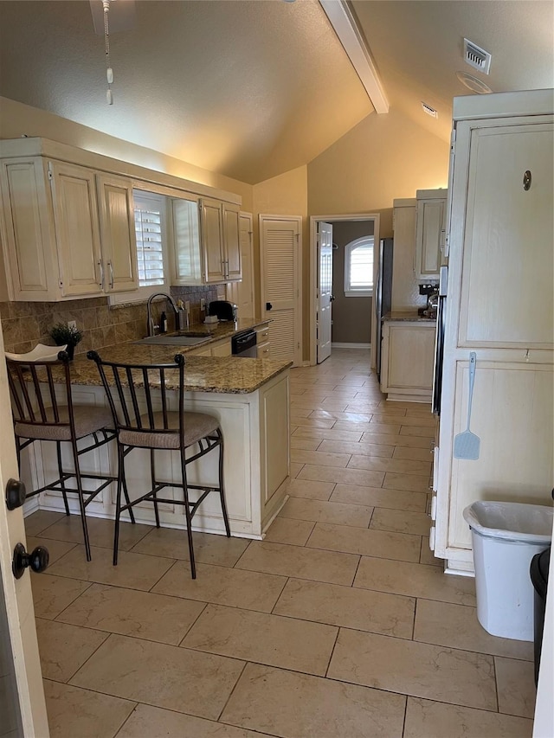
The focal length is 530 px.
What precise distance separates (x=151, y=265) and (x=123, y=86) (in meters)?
1.45

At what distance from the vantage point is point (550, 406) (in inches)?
91.9

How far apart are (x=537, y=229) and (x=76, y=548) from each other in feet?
9.12

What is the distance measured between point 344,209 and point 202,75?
3670 millimetres

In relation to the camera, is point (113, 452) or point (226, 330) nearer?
point (113, 452)

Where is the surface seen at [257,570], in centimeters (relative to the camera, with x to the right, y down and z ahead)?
(-10, 102, 265)

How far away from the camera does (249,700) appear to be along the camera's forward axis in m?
1.87

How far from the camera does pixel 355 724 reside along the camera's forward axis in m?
1.77

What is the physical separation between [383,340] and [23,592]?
5051mm

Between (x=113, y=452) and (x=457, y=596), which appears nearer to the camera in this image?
(x=457, y=596)

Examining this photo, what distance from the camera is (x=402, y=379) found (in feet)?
19.0

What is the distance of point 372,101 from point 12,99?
4.44 metres

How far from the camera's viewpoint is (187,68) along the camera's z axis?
3637 millimetres

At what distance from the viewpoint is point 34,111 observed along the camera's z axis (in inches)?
126

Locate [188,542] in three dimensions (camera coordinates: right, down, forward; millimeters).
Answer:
(-470, 922, 2789)

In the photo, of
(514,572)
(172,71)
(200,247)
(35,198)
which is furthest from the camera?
(200,247)

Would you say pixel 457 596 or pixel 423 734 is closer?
pixel 423 734

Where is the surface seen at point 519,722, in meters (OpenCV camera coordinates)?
(0.81, 1.18, 1.76)

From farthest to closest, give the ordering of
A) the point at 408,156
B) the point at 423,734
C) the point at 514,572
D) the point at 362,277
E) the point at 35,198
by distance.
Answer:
the point at 362,277, the point at 408,156, the point at 35,198, the point at 514,572, the point at 423,734

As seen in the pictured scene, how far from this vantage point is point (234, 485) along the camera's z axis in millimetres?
2945

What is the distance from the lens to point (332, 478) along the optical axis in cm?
377

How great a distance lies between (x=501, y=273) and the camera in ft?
7.46

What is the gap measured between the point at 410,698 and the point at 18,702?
1352 mm
